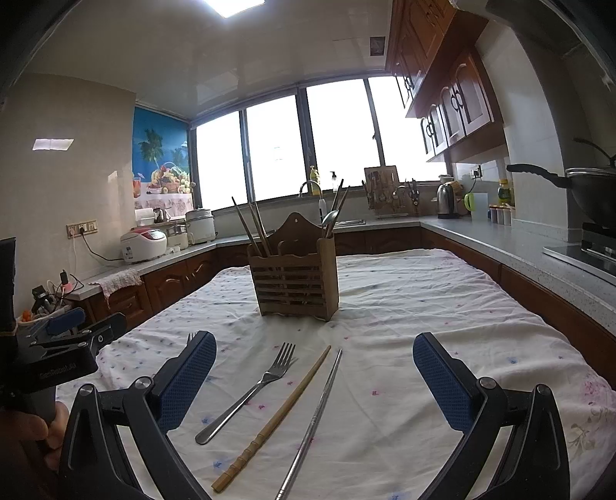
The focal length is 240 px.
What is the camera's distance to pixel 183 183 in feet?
7.091

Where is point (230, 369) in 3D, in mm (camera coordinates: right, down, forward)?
(-110, 140, 279)

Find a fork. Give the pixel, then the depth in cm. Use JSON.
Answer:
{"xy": [250, 389], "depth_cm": 23.4}

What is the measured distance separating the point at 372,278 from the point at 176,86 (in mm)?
2266

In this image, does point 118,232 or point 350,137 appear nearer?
point 118,232

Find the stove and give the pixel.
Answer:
(587, 255)

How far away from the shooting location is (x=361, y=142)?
195.9cm

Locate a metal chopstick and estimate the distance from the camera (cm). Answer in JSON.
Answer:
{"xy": [316, 415], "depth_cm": 19.2}

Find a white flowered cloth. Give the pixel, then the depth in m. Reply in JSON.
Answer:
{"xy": [423, 307], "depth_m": 0.371}

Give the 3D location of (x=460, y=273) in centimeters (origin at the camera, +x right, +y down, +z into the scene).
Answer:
(35.3, 2.3, 48.7)

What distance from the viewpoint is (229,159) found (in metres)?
2.243

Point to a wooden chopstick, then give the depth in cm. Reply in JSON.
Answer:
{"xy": [277, 415], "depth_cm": 19.2}

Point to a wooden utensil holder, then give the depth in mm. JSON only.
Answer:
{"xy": [296, 280], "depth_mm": 397}

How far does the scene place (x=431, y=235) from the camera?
1115 mm

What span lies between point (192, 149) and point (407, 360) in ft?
9.359

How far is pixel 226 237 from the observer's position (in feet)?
7.418

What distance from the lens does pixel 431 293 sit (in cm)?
42.1

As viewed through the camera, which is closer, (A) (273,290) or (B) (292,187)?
(A) (273,290)

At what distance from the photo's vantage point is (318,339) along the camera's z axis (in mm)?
336

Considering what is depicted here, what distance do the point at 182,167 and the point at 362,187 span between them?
6.179ft

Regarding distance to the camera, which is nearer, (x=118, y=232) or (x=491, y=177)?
(x=491, y=177)

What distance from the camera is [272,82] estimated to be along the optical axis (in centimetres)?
179.8

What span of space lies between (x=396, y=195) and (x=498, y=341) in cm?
161.3
